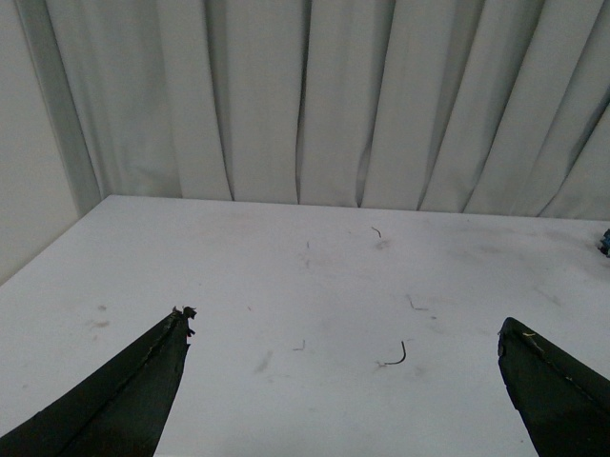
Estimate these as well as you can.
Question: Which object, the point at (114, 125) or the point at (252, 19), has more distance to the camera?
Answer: the point at (114, 125)

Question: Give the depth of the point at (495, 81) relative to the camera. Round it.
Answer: 57 cm

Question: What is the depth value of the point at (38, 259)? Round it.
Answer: 55 cm

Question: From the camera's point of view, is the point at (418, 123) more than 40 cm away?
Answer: yes

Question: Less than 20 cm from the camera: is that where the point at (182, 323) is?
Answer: yes

